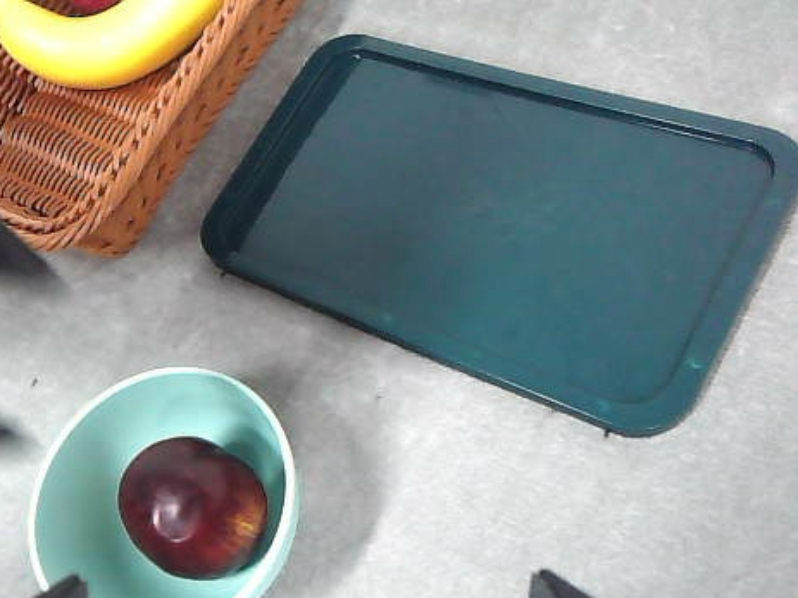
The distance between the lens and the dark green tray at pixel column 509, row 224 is 38.4cm.
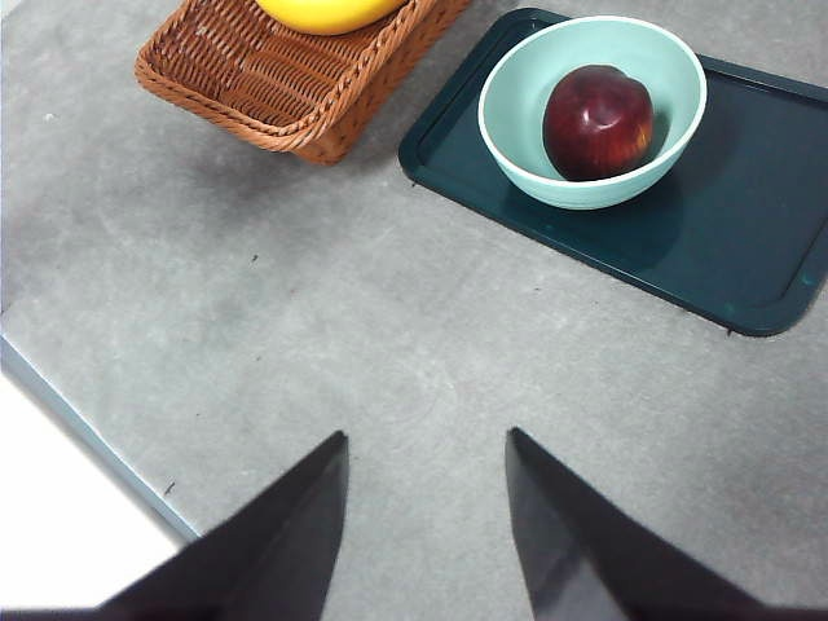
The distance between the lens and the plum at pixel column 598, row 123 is 31.4cm.
